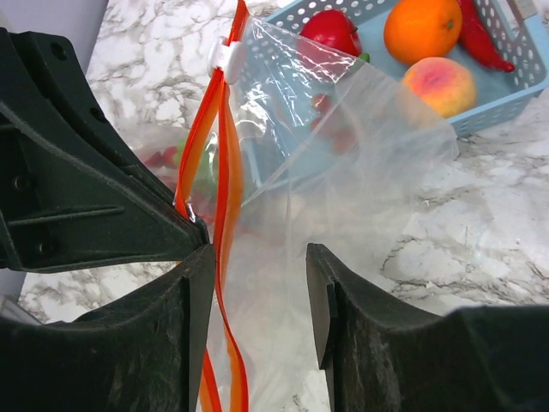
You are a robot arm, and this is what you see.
Query: If we only count the gripper's forward direction, how far is the red apple at column 331, row 31 from the fingertips (meters)? Just the number.
Result: 0.312
Query: Sideways adjustment for the red apple at column 331, row 31 (meters)? Just the number. Positive means right.
Result: 0.074
